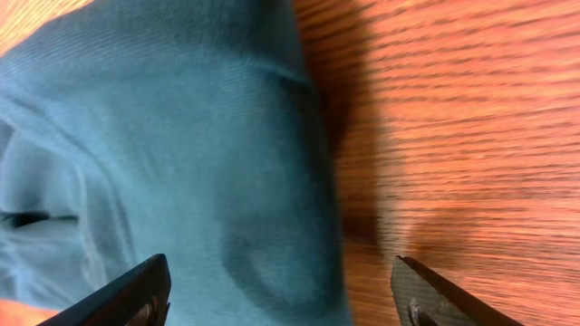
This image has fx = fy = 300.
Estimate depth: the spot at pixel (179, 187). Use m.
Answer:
About 0.121 meters.
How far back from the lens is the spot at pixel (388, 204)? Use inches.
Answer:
About 3.8 inches.
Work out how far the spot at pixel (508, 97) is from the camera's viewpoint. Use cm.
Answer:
About 7.1 centimeters.
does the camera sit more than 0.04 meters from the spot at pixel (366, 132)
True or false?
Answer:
True.
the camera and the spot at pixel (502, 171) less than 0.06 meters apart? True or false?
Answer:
False.
